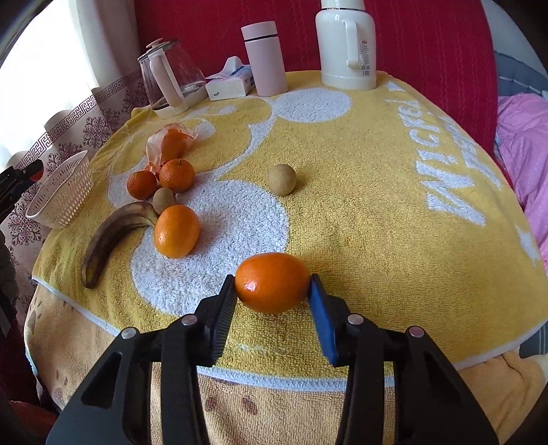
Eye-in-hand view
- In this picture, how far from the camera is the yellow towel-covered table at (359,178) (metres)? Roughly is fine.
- Roughly 0.19 metres.
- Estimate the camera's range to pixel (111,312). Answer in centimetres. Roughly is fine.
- Roughly 14 centimetres.
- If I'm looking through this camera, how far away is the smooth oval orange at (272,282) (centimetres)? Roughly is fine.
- Roughly 10 centimetres.
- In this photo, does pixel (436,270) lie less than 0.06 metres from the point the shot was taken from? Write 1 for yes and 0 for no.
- 0
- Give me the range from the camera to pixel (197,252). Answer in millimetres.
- Roughly 167 millimetres.
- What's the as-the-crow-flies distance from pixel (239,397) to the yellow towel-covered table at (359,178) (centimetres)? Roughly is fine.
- Roughly 20 centimetres.
